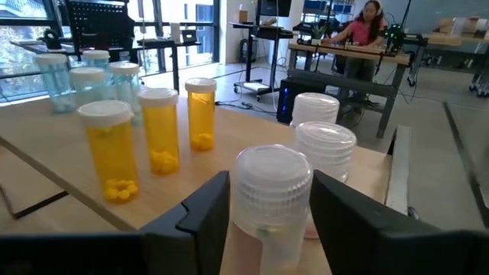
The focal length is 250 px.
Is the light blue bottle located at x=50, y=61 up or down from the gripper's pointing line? up
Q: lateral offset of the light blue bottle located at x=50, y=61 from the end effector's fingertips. left by 22.0 centimetres
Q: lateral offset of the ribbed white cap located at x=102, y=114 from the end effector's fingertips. left by 9.1 centimetres
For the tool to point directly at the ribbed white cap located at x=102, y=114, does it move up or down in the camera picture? up
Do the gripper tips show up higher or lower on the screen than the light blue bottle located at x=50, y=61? lower
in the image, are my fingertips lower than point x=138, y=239 no
